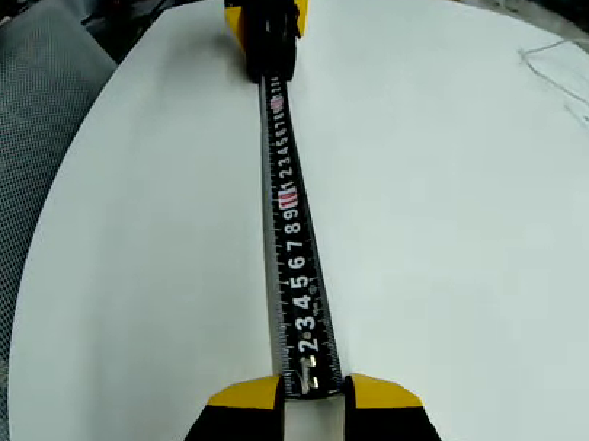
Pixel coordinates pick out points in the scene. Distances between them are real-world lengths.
the spot at (461, 274) / the spot at (307, 255) distance: 8 centimeters
depth at the spot at (386, 223): 16 centimeters
viewer distance to the spot at (461, 274): 14 centimeters
